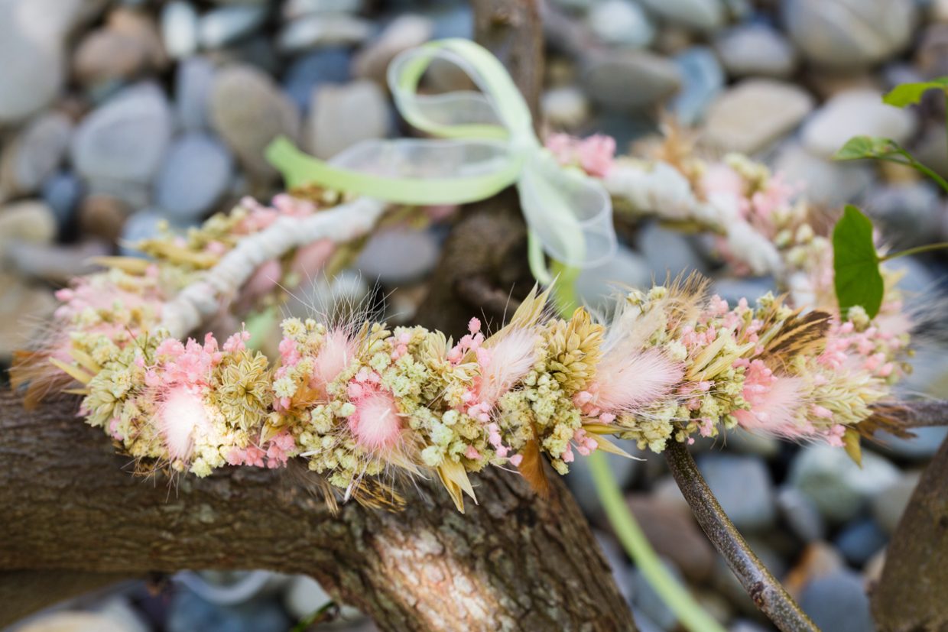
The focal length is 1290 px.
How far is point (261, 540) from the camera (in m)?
0.34
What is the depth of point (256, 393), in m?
0.29
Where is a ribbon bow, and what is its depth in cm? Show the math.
Location: (469, 158)
Edges: (277, 138), (611, 209)
Size in the image = sqrt((611 - 277)^2 + (209 - 138)^2) = 341 px
Real size ≈ 10.4 cm
Distance = focal length * real size / size in the image = 1290 * 10.4 / 341 = 39.3 cm
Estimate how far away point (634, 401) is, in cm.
29.3
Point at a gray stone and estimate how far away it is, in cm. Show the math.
Location: (854, 122)
Edges: (801, 131), (911, 113)
Size in the image = sqrt((911 - 801)^2 + (131 - 113)^2) = 111 px
Real size ≈ 5.0 cm
Distance = focal length * real size / size in the image = 1290 * 5.0 / 111 = 58.1 cm
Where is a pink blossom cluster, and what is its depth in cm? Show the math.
Location: (584, 153)
Edges: (545, 143), (615, 159)
Size in the image = sqrt((615 - 545)^2 + (159 - 143)^2) = 72 px
Real size ≈ 2.2 cm
Distance = focal length * real size / size in the image = 1290 * 2.2 / 72 = 39.4 cm
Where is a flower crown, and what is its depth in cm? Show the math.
Location: (433, 374)
Edges: (21, 361), (890, 381)
Size in the image = sqrt((890 - 21)^2 + (381 - 361)^2) = 869 px
Real size ≈ 19.9 cm
Distance = focal length * real size / size in the image = 1290 * 19.9 / 869 = 29.5 cm
